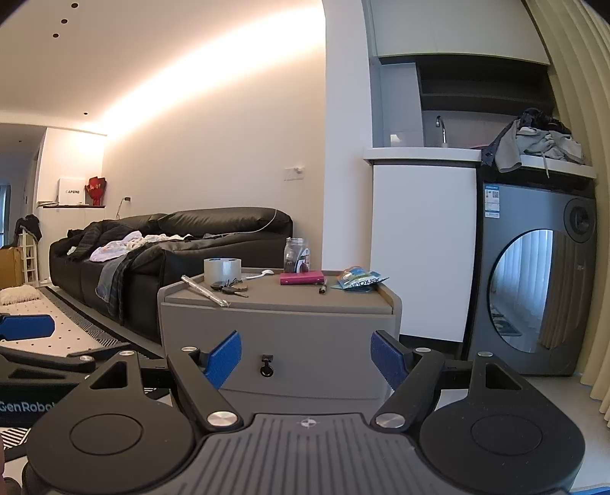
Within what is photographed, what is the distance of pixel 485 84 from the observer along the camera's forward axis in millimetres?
1248

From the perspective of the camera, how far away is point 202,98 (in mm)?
2289

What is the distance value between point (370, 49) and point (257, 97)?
44.67 inches

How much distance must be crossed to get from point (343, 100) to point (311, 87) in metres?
0.747

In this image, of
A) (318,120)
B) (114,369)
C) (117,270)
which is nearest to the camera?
(114,369)

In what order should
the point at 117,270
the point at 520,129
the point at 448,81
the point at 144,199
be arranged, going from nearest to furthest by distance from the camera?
the point at 520,129 < the point at 117,270 < the point at 448,81 < the point at 144,199

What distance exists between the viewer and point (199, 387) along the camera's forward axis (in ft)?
0.228

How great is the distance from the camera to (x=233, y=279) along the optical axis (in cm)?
62.8

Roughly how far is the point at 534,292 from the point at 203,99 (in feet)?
9.765

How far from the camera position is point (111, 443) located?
0.130ft

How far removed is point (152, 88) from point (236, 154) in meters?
1.958

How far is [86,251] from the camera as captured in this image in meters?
1.708

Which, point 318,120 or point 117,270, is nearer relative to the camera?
point 117,270

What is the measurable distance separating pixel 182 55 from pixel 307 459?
3701 mm

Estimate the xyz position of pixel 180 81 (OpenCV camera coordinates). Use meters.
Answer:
(-1.386, -2.089, 2.403)

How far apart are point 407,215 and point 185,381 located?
1167 mm

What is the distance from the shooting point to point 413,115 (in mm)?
1348

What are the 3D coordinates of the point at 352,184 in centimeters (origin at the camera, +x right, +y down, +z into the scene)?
(21.8, -41.1, 130.7)

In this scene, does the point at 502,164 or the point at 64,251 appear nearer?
the point at 502,164

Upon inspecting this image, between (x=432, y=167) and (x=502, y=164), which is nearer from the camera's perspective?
(x=502, y=164)

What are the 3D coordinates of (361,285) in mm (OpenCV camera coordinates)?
(117, 32, 600)

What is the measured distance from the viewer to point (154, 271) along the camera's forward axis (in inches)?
42.82

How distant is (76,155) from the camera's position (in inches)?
119.03
